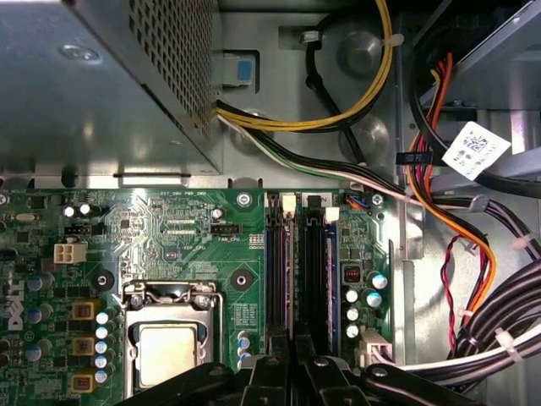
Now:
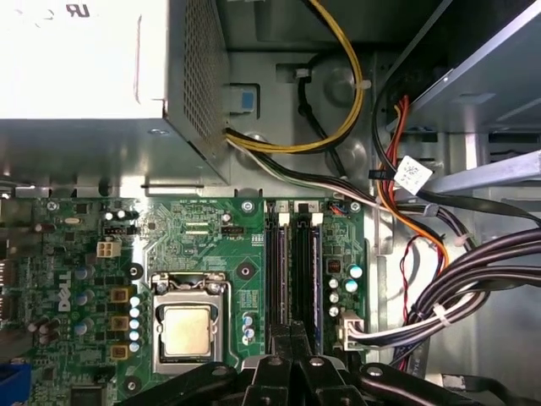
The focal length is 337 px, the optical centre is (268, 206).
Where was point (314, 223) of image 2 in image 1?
[327, 220]
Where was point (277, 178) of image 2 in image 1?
[281, 165]
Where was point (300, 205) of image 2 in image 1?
[310, 198]
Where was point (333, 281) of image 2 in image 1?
[351, 292]
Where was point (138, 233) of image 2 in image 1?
[107, 233]
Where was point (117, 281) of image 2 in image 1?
[81, 292]
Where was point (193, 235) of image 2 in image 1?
[176, 235]
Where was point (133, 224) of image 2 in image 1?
[101, 222]
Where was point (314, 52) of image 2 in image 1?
[326, 12]
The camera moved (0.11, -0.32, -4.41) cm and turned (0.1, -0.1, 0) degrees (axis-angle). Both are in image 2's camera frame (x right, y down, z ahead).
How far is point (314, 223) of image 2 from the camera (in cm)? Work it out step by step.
Same point in image 1: (327, 220)
Lens distortion: small
With the camera's turn undone = (327, 220) rotated by (-0.1, 0.1, 0) degrees = (328, 221)
Parallax in x = 328 - 314 = 14 px
Pixels from centre = 328 - 268 = 60 px
Depth = (focal length * move right - pixels from centre * move ahead) / parallax = (337 * 0.11 - 60 * (-4.41)) / 14 = (37.07 - (-264.6)) / 14 = 301.67 / 14 = 21.5 cm
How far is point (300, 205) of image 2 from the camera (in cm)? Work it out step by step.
Same point in image 1: (310, 198)
Lens distortion: small
With the camera's turn undone = (310, 198) rotated by (-0.1, 0.1, 0) degrees = (311, 199)
Parallax in x = 311 - 300 = 11 px
Pixels from centre = 311 - 268 = 43 px
Depth = (focal length * move right - pixels from centre * move ahead) / parallax = (337 * 0.11 - 43 * (-4.41)) / 11 = (37.07 - (-189.63)) / 11 = 226.7 / 11 = 20.6 cm
